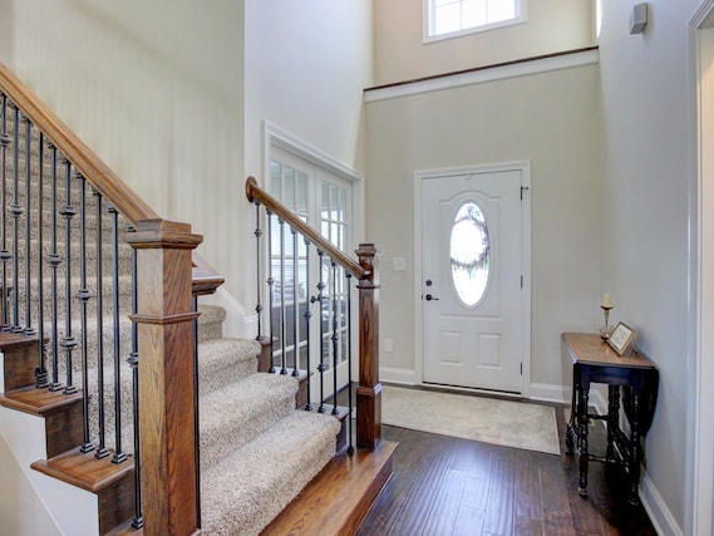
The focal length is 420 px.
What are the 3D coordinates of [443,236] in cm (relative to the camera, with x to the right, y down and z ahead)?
(81, -30, 394)

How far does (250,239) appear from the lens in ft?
7.87

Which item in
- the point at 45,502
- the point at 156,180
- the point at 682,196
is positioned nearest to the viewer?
the point at 45,502

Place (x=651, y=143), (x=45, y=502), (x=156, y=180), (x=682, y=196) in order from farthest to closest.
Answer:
(x=156, y=180) → (x=651, y=143) → (x=682, y=196) → (x=45, y=502)

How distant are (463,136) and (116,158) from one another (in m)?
2.85

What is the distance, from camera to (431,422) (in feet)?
10.1

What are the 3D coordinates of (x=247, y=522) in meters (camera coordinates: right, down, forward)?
(-0.38, 0.88, 1.43)

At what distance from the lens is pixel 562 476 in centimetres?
236

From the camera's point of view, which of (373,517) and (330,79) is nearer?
(373,517)

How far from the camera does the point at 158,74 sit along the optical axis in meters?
2.55

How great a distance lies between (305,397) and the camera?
2346 mm

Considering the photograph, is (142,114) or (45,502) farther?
(142,114)

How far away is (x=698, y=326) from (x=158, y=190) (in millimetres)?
2782

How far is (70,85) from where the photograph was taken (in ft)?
8.67

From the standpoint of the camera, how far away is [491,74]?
377 centimetres

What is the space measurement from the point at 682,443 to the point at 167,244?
2100mm

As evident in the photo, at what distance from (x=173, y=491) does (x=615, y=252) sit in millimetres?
3070

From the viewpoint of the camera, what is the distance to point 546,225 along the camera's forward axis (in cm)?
362

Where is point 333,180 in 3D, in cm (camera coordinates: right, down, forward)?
(-21, -78, 370)

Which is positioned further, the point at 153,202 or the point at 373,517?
the point at 153,202

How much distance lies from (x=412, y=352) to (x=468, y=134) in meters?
2.10

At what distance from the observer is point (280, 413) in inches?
81.9

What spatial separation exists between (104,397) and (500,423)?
8.53ft
